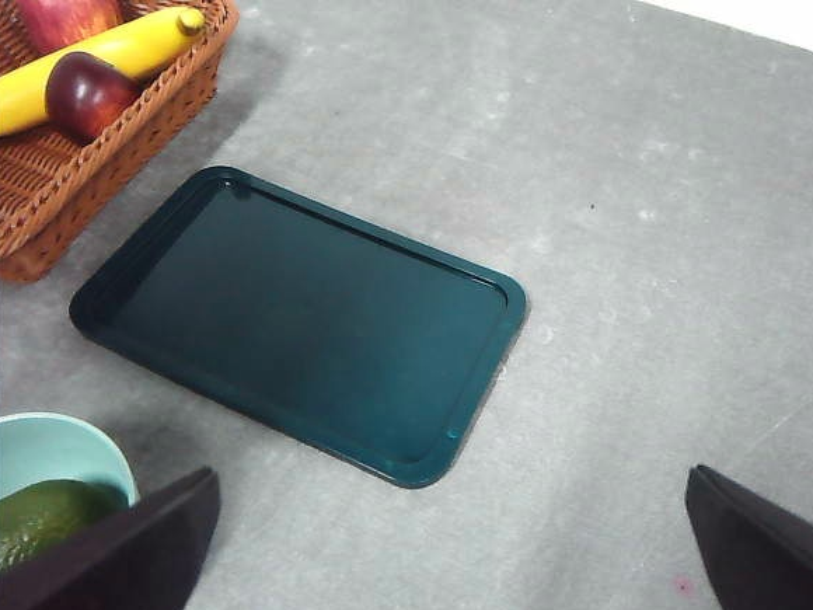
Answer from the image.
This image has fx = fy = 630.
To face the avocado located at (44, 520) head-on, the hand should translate 19.0 cm left and 11.5 cm down.
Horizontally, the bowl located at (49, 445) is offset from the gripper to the left.
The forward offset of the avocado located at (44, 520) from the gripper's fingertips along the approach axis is 13.9 cm.
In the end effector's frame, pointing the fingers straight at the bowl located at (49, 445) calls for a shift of 21.2 cm left and 10.3 cm down.
